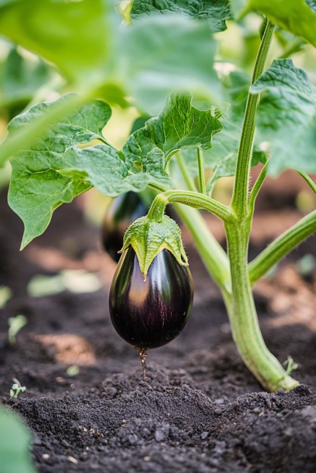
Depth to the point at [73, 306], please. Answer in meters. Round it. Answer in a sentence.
The z-distance from the camera to the point at [73, 306] is 1.19 m.
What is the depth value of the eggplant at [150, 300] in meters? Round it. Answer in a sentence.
The eggplant at [150, 300] is at a depth of 0.63 m.
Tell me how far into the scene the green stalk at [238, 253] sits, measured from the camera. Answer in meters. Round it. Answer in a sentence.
The range from the camera to the green stalk at [238, 253] is 0.71 m.
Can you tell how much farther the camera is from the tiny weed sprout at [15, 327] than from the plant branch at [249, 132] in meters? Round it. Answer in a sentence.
The offset in depth of the tiny weed sprout at [15, 327] relative to the plant branch at [249, 132] is 0.31 m.
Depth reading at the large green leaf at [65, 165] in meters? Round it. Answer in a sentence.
Relative to the camera, the large green leaf at [65, 165] sits at a depth of 0.66 m.
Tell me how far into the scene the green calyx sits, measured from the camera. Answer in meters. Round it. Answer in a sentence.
The range from the camera to the green calyx is 0.62 m.
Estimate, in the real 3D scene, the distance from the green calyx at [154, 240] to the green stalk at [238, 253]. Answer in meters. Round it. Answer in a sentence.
The Euclidean distance from the green calyx at [154, 240] to the green stalk at [238, 253] measures 0.13 m.
